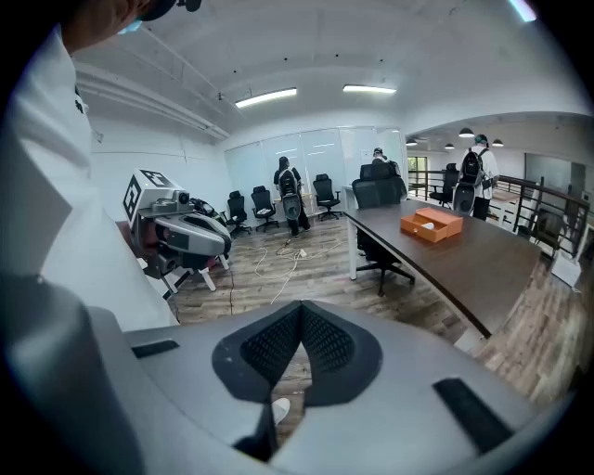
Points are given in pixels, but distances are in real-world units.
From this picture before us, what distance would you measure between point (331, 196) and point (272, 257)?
8.110 feet

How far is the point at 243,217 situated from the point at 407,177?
5.467m

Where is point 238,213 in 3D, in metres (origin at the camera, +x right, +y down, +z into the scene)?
(-1.754, -0.612, 3.847)

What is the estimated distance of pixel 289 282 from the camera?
1.704m

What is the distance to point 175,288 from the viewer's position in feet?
5.614

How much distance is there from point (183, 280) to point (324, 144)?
461.8 cm

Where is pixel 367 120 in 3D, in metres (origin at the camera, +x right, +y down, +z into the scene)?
(2.014, -3.438, 3.260)

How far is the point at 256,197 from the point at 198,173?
5.348 feet

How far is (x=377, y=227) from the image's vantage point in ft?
2.721

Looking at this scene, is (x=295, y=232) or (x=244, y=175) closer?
(x=295, y=232)

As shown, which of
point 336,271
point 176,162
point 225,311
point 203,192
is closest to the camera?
point 225,311

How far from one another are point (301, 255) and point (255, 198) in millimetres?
2416

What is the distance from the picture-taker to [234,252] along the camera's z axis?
2.765m

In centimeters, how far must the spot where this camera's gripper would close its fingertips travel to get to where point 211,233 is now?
12.4

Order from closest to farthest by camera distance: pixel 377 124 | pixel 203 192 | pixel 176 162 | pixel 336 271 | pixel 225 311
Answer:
pixel 225 311, pixel 336 271, pixel 176 162, pixel 203 192, pixel 377 124

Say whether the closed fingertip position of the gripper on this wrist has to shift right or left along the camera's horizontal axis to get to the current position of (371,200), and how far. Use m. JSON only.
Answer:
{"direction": "right", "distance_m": 0.764}

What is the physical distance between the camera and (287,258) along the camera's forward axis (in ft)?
7.390

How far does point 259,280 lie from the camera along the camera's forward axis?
5.972 ft

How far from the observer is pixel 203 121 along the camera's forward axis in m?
2.139

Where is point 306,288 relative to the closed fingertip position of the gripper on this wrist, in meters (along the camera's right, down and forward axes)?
(0.089, 0.564, 1.459)

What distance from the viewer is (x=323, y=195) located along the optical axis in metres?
3.767

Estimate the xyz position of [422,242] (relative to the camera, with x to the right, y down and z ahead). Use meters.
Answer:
(0.616, 0.038, 0.570)

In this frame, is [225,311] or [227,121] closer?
[225,311]

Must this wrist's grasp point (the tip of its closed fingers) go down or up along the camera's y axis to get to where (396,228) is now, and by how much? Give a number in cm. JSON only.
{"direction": "up", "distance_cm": 9.1}

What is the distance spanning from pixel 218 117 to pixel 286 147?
2.113m

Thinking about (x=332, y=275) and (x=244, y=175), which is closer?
(x=332, y=275)

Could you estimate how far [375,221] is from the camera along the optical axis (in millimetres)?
923
